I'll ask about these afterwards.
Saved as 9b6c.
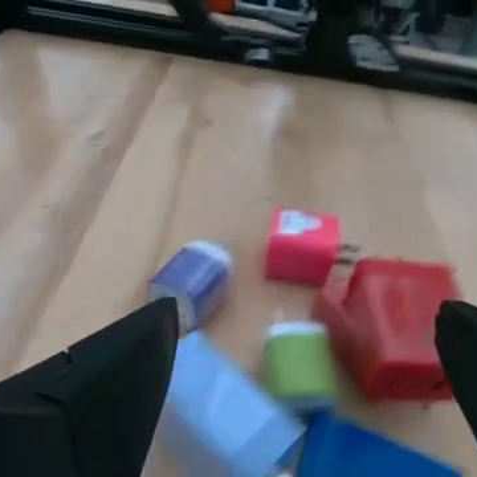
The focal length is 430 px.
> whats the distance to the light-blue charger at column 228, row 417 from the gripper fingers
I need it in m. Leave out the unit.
0.058
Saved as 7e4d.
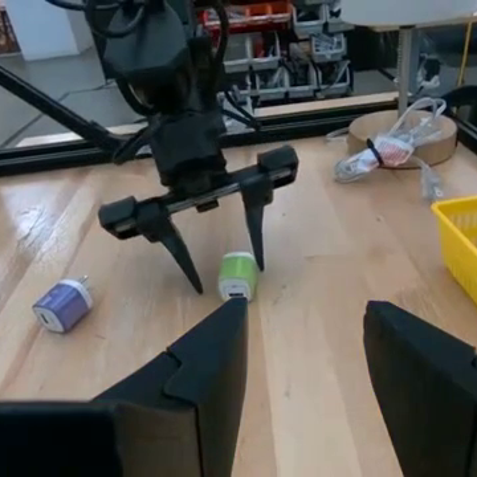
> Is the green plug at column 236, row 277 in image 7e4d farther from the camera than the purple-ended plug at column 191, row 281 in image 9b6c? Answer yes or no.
yes
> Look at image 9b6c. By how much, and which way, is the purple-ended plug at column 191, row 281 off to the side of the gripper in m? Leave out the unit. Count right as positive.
-0.045
